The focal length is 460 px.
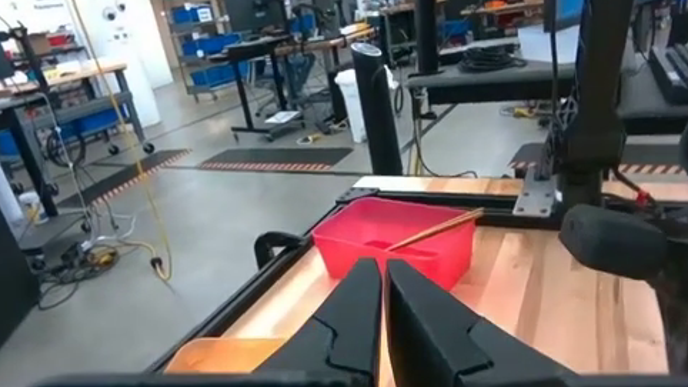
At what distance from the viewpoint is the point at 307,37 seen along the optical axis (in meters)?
4.839

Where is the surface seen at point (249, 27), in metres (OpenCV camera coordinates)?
(-0.892, -1.553, 4.334)

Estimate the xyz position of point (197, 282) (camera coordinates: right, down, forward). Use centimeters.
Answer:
(-76.6, 46.3, 240.6)

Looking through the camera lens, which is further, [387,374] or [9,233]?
[9,233]

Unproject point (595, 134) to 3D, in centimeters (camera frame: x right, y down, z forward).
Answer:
(30.2, -7.0, 55.6)

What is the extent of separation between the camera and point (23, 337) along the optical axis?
7.168 ft

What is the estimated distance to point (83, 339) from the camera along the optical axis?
210.0 centimetres

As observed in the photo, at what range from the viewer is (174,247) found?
2.817 m

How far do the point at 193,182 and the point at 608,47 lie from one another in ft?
12.124

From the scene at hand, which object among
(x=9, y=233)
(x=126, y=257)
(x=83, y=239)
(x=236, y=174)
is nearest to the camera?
(x=9, y=233)

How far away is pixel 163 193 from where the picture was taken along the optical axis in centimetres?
374.2

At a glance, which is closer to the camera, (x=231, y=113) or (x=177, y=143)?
(x=177, y=143)

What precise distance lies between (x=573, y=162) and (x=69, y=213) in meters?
3.551

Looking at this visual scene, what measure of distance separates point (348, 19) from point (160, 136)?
262.1 cm

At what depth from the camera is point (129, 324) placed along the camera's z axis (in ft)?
7.058

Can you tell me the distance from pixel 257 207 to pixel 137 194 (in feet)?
4.172

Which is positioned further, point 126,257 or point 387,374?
point 126,257

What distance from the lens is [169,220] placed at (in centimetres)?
320.0

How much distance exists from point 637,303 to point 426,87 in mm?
695

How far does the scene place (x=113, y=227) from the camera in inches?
127.31

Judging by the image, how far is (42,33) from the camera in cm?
488.2

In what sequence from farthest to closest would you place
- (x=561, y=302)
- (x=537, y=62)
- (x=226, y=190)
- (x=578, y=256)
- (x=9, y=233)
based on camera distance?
(x=226, y=190), (x=9, y=233), (x=537, y=62), (x=561, y=302), (x=578, y=256)

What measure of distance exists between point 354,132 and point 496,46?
2.940 meters
